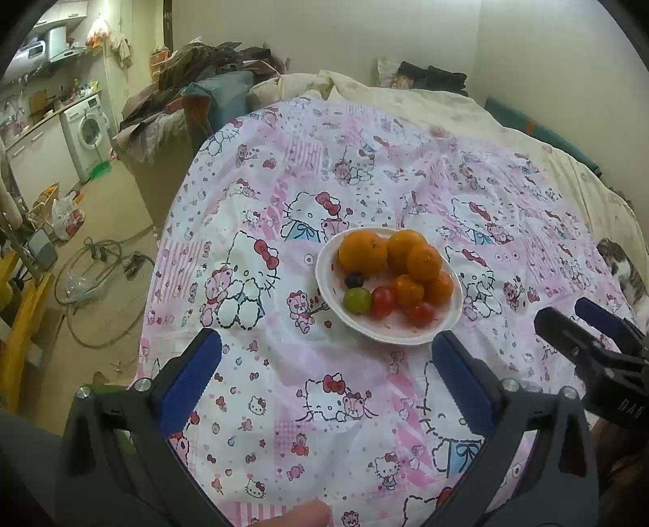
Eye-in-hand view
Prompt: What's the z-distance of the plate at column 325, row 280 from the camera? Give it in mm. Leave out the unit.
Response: 298

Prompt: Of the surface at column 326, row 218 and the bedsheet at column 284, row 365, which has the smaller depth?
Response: bedsheet at column 284, row 365

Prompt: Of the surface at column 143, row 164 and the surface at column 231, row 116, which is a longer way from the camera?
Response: surface at column 143, row 164

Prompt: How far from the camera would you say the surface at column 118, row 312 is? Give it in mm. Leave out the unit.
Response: 739

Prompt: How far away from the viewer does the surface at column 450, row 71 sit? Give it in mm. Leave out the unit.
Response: 1185

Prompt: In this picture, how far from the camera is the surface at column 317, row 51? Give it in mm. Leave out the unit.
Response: 1101

